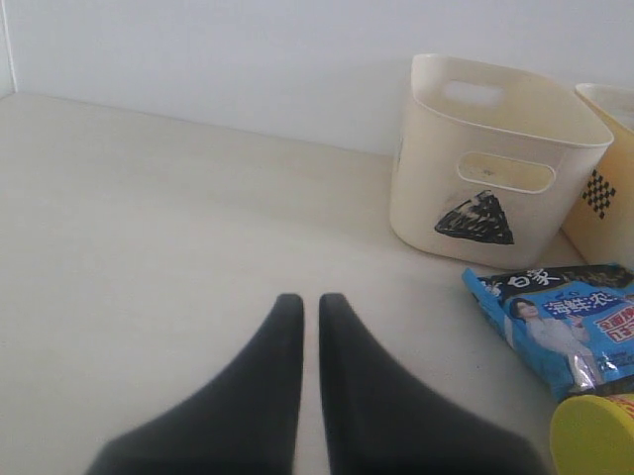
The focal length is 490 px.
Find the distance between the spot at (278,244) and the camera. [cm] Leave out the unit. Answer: 45.9
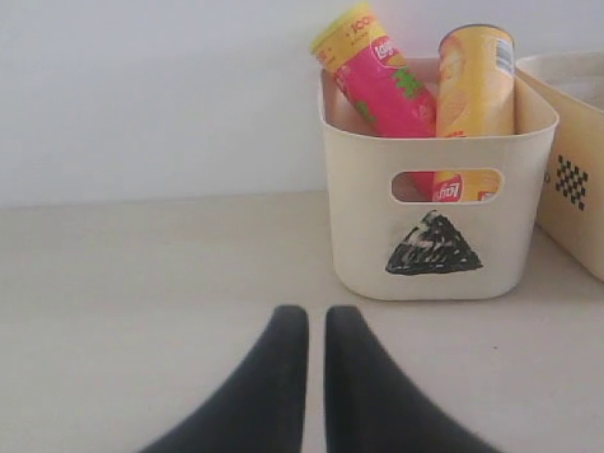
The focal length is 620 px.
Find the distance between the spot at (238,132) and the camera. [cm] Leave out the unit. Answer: 64.7
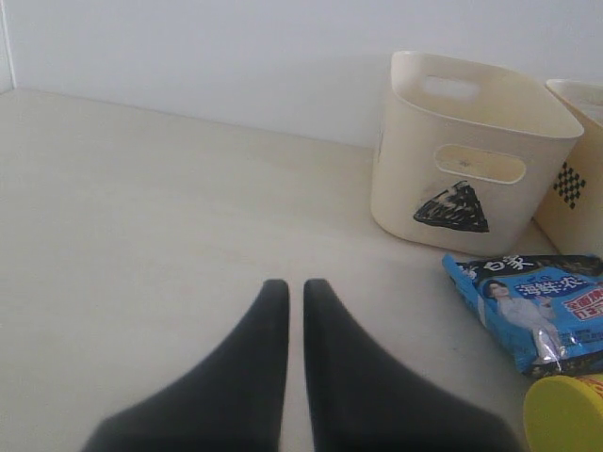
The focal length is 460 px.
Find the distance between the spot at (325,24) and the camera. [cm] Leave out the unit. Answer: 58.5
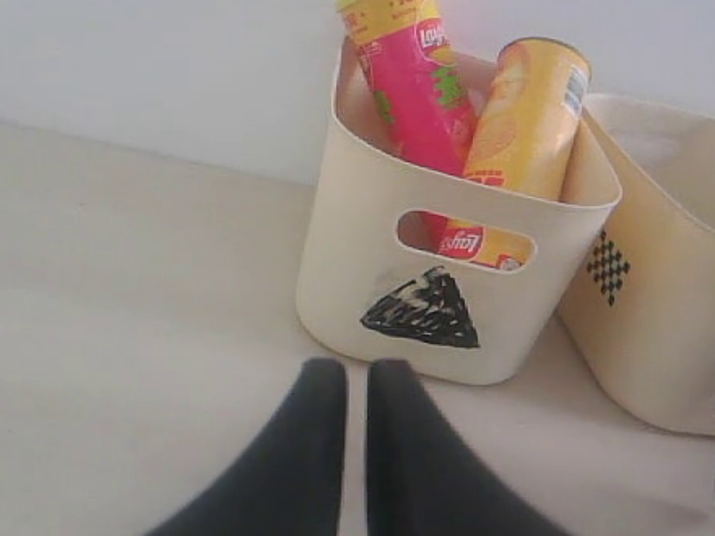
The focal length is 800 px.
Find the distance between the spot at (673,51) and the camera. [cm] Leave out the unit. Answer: 60.5
